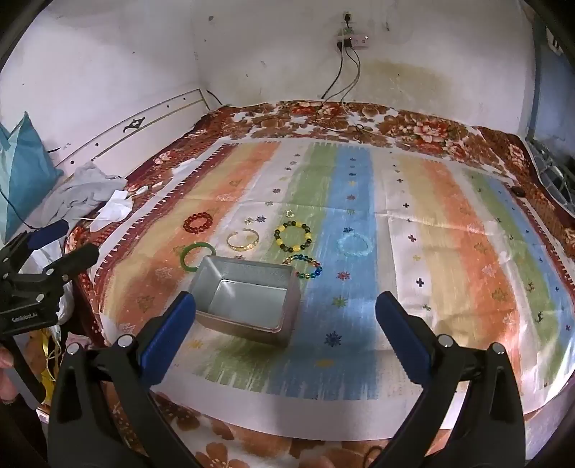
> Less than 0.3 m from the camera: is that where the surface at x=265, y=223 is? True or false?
false
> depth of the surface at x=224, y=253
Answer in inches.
Somewhere near 16.6 in.
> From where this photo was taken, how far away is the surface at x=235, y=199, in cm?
Looks like 56.0 cm.
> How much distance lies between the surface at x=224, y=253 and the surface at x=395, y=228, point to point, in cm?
Somewhere around 36.0 cm.
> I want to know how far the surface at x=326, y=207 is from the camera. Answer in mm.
Depth: 505 mm.
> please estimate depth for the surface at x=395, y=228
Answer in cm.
It's 43.3 cm away.
